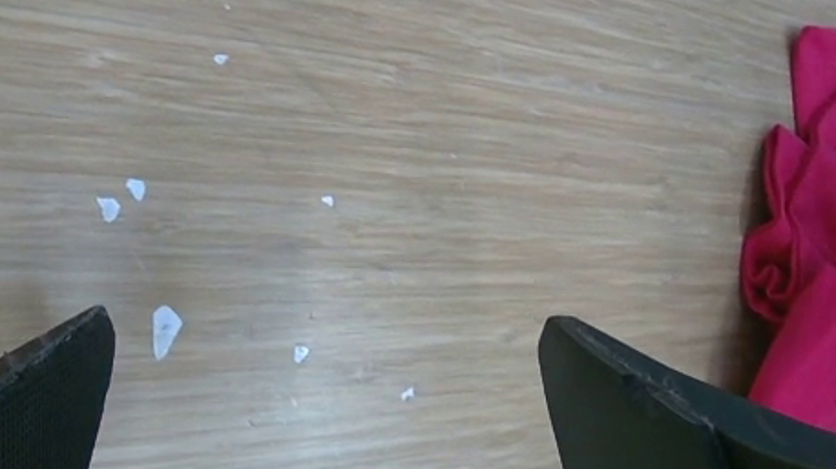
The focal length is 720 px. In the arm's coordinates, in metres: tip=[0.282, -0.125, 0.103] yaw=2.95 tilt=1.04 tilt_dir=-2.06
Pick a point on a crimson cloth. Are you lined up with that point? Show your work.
Crimson cloth: at (835, 269)
Where the gripper would land, going straight down: (208, 322)
Error right in the image ≈ 0.305 m
Error up in the image ≈ 0.024 m
Image right, in the arm's axes = (cos(yaw), sin(yaw)) = (cos(2.95), sin(2.95)) = (-0.982, 0.190)
Image up, in the arm's axes = (-sin(yaw), cos(yaw)) = (-0.190, -0.982)
Move = error right * image right + error up * image up = 0.305 * (-0.982, 0.190) + 0.024 * (-0.190, -0.982) = (-0.304, 0.034) m
Goal = tip + move = (0.282, -0.125) + (-0.304, 0.034) = (-0.022, -0.091) m
Distance to move = sqrt((-0.304)^2 + 0.034^2) = 0.306 m
Lined up (within 0.02 m)? 0.306 >= 0.02, so no
